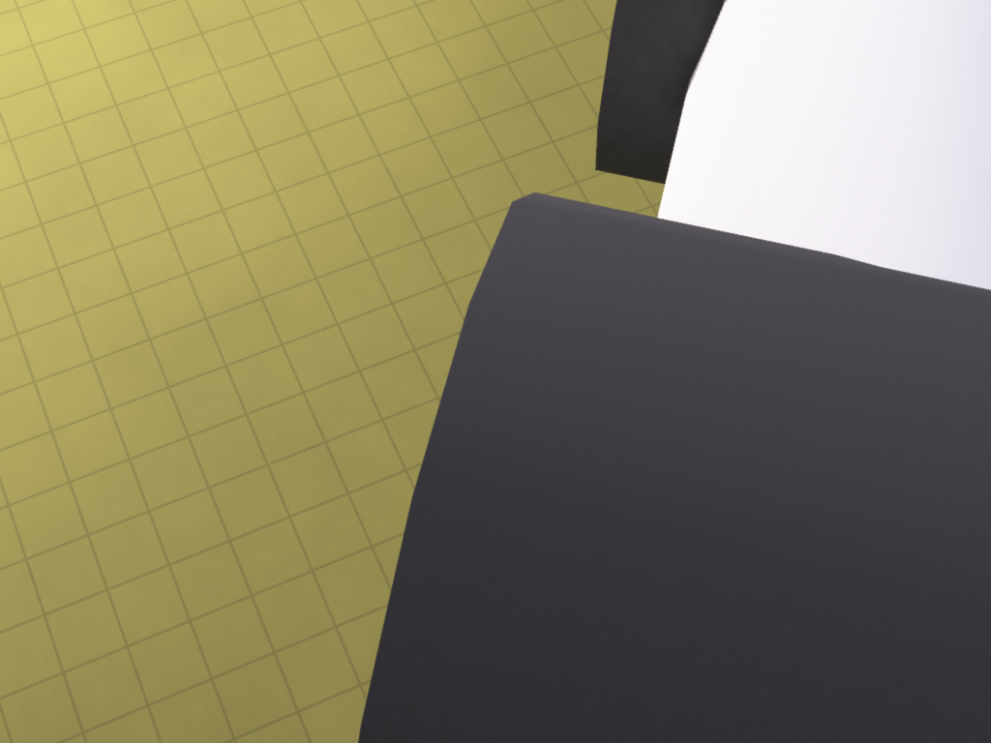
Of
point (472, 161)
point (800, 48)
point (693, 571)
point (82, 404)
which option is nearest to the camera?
point (693, 571)

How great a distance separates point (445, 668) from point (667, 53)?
18.0cm

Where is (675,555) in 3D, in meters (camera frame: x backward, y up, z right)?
(-0.160, -0.019, 0.019)

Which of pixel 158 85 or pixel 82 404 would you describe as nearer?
pixel 82 404

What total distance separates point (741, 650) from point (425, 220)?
387 mm

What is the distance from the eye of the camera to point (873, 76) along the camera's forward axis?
9.56 inches

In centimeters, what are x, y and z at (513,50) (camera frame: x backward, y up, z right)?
(-57.0, 11.9, 0.7)

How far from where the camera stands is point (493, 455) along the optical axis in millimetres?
165

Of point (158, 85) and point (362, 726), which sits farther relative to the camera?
point (158, 85)

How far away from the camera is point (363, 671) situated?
455 millimetres

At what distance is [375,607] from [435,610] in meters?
0.308

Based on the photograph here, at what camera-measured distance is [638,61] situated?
0.311m

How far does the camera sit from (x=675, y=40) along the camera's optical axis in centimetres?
30.6

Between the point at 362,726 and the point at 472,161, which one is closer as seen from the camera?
the point at 362,726

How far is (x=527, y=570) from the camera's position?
0.527 feet

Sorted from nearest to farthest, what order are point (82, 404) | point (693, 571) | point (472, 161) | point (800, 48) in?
point (693, 571) → point (800, 48) → point (82, 404) → point (472, 161)

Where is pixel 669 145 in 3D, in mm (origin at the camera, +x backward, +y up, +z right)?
(-327, 48, 37)

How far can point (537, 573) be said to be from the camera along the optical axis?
6.32 inches

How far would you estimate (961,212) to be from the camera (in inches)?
8.52

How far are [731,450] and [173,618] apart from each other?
1.075ft

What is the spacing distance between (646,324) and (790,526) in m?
0.029

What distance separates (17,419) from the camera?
494 millimetres

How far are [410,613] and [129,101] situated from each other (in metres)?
0.432
